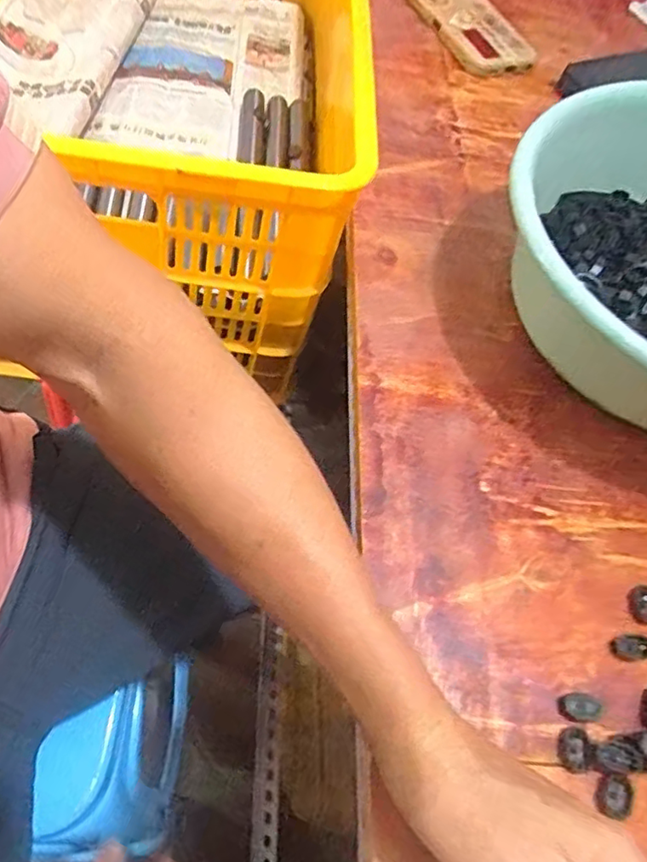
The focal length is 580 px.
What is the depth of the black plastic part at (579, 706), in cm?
32.2
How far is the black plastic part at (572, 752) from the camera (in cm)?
31.2
